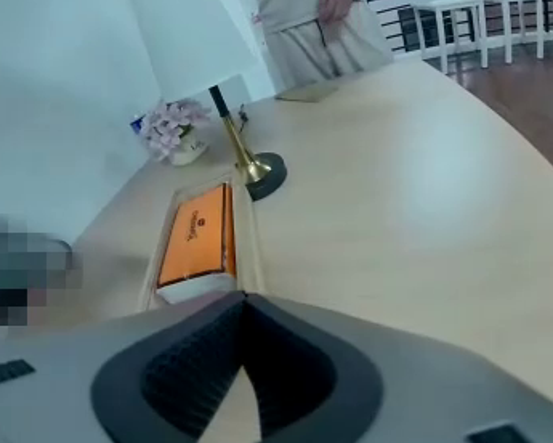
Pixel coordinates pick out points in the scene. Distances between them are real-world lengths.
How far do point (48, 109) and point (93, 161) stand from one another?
19.7 cm

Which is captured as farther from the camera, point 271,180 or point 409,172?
point 271,180

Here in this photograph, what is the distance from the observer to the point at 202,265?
9.57 inches

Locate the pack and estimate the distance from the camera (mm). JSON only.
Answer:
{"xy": [189, 233], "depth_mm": 287}

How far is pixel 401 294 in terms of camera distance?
22.9 cm

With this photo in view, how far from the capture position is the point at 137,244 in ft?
1.427

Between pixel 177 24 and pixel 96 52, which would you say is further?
pixel 96 52

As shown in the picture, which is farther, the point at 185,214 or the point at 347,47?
the point at 347,47

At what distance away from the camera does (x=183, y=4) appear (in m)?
0.212

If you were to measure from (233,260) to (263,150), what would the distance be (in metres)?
0.353

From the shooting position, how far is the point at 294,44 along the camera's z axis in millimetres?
692

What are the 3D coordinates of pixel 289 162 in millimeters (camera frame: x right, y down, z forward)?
(26, -113, 461)

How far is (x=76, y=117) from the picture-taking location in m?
0.518

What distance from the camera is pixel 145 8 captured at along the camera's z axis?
0.209m

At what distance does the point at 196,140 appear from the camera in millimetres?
613

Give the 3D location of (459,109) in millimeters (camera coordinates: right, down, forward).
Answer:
(363, -199, 382)

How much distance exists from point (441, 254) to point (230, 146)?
1.744 feet

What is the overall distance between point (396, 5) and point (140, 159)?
3363 mm
